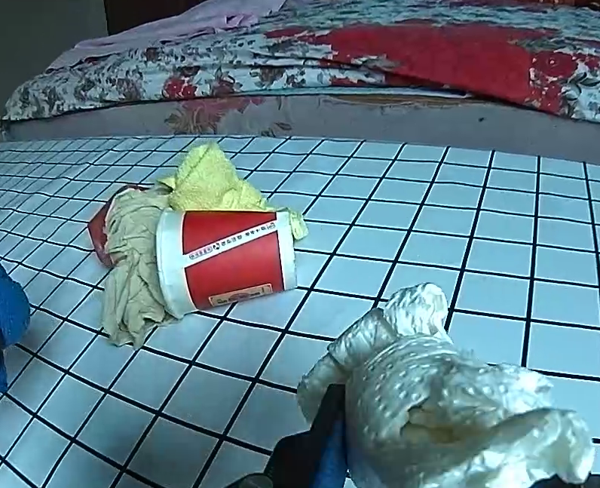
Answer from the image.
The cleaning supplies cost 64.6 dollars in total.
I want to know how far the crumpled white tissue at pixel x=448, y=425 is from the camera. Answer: ~8.5 centimeters
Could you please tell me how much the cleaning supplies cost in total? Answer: The cleaning supplies cost 64.6 dollars in total.
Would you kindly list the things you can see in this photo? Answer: I can see a red and white paper cup, a yellow cloth, a beige cloth, a crumpled white tissue-like item, a checked white surface and a bed with a floral cover.
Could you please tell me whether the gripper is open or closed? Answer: The gripper appears to be closed around a crumpled white item.
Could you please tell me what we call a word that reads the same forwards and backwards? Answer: A word that reads the same forwards and backwards is called a palindrome.
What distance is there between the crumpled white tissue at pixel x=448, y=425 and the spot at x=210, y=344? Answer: ~20.8 centimeters
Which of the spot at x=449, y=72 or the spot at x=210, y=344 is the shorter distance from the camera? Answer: the spot at x=210, y=344
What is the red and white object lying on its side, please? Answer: A paper cup or tub
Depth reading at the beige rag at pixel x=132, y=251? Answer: ~27.5 centimeters
